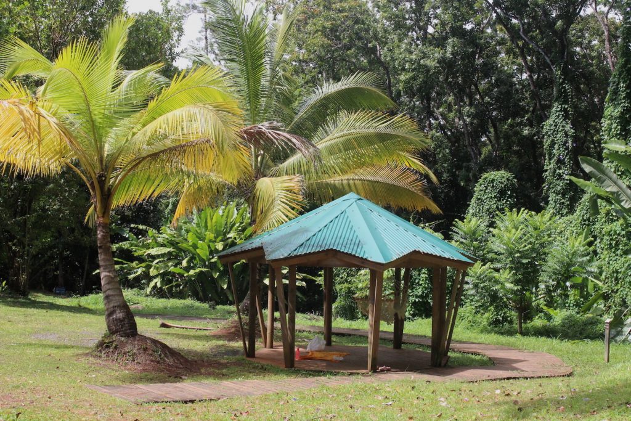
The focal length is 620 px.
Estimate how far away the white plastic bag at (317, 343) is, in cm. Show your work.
Edge pixels: (307, 344), (325, 344)
True size: about 32.2 cm
Size in pixels = 325 - 307 = 18 px
Distance from the camera = focal length * true size / size in pixels = 620 * 32.2 / 18 = 1109.1 cm
